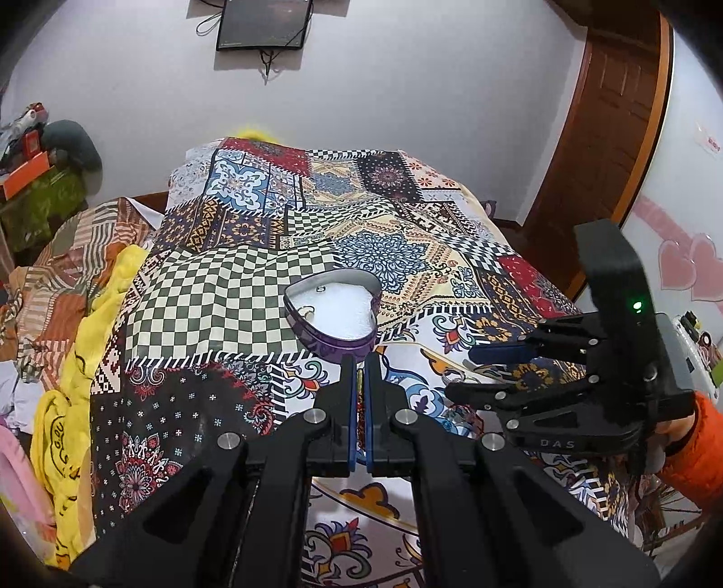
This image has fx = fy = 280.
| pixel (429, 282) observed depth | 32.1 centimetres |
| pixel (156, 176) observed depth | 105.1 centimetres |
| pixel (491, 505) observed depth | 4.8 centimetres |
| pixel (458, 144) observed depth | 147.4 centimetres |
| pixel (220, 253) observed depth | 34.0 centimetres |
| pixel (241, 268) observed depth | 32.2 centimetres |
